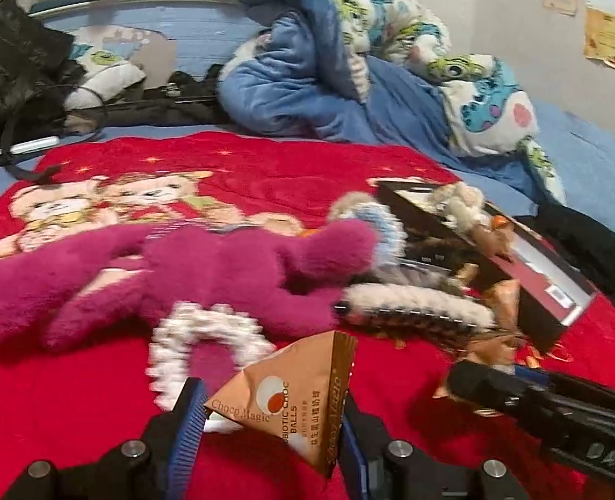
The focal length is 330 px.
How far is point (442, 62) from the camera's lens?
3.110 feet

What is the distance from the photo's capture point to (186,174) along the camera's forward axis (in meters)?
0.455

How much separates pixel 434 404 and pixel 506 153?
105.7cm

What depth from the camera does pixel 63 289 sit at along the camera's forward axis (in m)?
0.136

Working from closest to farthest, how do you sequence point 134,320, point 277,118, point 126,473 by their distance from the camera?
1. point 126,473
2. point 134,320
3. point 277,118

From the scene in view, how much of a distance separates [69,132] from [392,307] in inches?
34.16

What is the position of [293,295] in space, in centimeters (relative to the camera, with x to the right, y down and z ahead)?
(-0.9, 2.8, 20.3)

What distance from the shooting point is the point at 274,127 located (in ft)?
2.560

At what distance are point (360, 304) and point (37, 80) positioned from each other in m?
0.892

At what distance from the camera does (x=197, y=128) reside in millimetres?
812

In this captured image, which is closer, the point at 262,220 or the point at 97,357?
the point at 97,357

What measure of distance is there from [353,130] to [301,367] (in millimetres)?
850

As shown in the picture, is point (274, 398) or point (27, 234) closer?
point (274, 398)

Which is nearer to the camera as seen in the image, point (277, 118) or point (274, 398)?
point (274, 398)

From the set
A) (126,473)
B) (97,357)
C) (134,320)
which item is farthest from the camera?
(134,320)

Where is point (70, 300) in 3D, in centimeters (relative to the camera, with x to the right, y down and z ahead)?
(-12.7, 2.3, 14.2)

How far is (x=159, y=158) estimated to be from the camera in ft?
1.634

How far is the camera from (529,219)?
2.101ft

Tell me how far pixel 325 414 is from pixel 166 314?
4.20 inches

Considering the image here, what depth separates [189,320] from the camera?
15.3 cm

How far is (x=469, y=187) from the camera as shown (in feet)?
1.385

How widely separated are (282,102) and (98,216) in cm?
59.9

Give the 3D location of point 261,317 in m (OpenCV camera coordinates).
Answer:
(-0.026, 0.038, 0.182)
